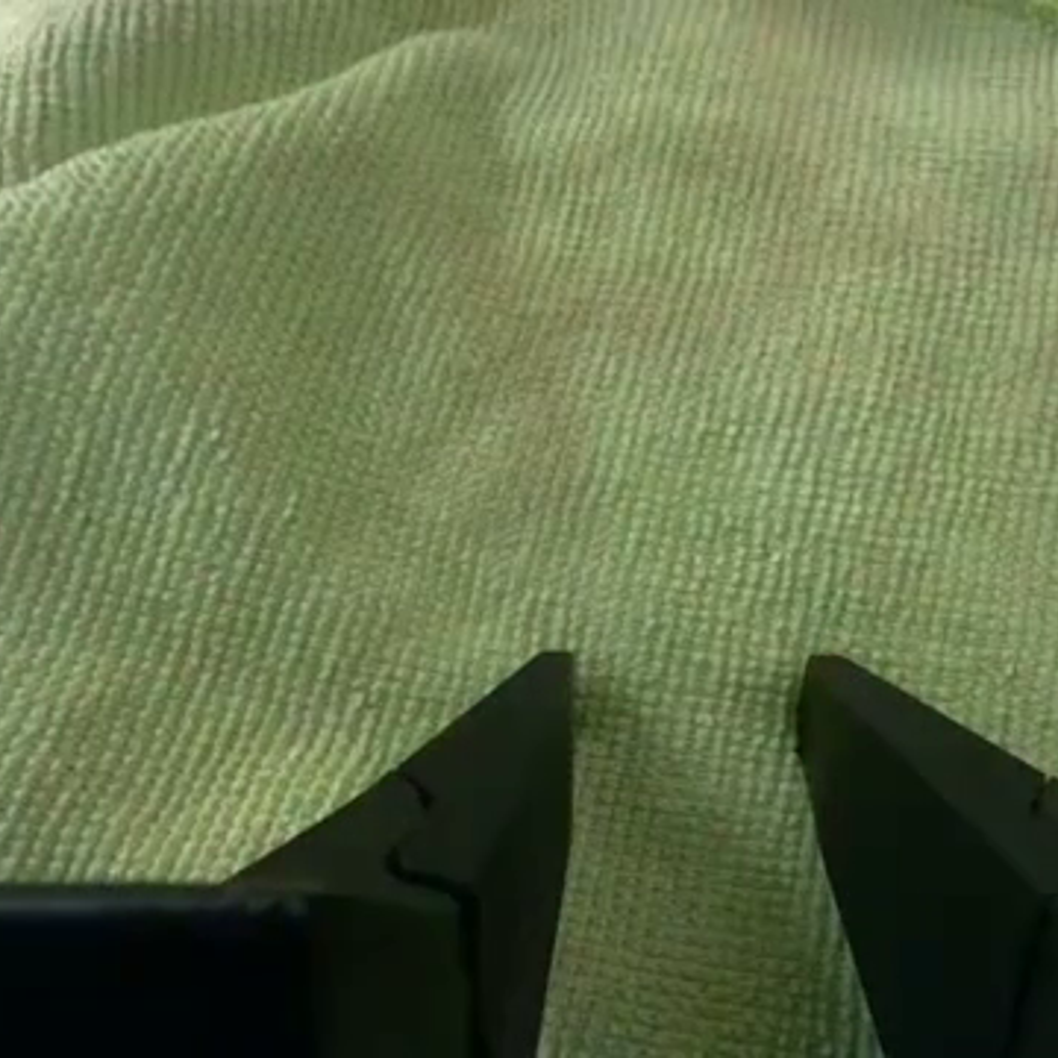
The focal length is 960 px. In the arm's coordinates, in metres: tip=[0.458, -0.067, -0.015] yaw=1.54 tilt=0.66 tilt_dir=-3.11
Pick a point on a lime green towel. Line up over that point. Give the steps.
Lime green towel: pixel (689, 630)
Spot straight below the gripper: (709, 702)
Error right in the image ≈ -0.002 m
Error up in the image ≈ 0.008 m
Image right, in the arm's axes = (cos(yaw), sin(yaw)) = (cos(1.54), sin(1.54)) = (0.031, 1.000)
Image up, in the arm's axes = (-sin(yaw), cos(yaw)) = (-1.000, 0.031)
Move = error right × image right + error up × image up = -0.002 × (0.031, 1.000) + 0.008 × (-1.000, 0.031) = (-0.008, -0.002) m
Goal = tip + move = (0.458, -0.067) + (-0.008, -0.002) = (0.450, -0.069) m
Distance to move = √((-0.008)² + (-0.002)²) = 0.008 m
Lined up to begin with (within 0.02 m)? 0.008 < 0.02, so yes
